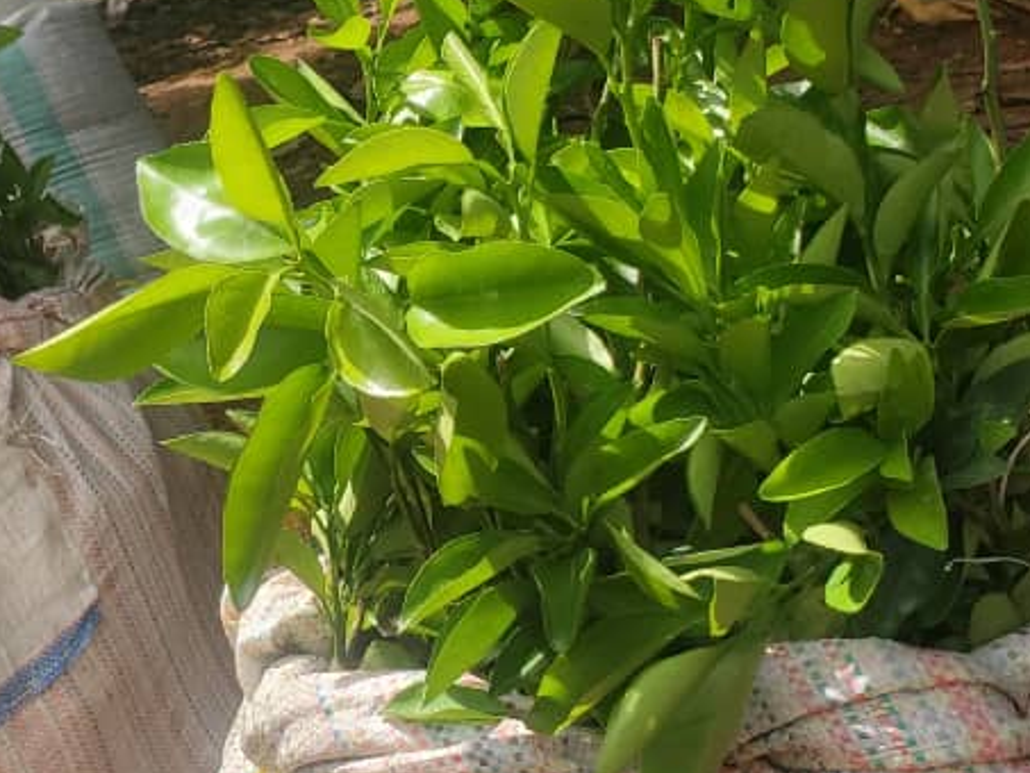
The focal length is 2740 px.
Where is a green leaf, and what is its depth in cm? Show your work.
Pixel: (271, 476)
Endpoints: (233, 601), (308, 367)
Span in pixels = √((308 - 233)² + (601 - 367)²) = 246 px
Actual span ≈ 10.5 cm
Depth = focal length × actual span / span in pixels = 2740 × 10.5 / 246 = 117.0 cm
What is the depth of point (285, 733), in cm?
133.4
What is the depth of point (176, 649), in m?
1.93
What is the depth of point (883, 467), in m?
1.21
